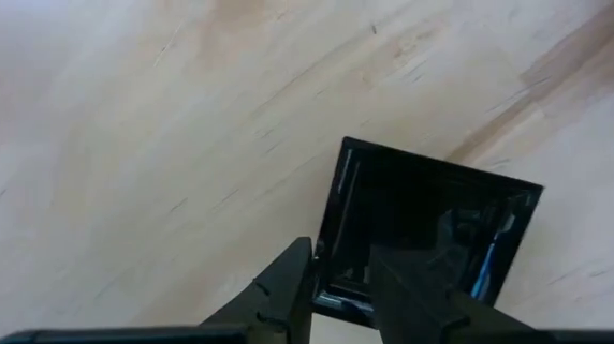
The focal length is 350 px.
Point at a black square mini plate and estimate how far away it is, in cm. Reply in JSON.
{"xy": [421, 207], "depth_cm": 11.1}
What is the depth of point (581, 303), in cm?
12.6
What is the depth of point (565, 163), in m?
0.115
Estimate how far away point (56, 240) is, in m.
0.147
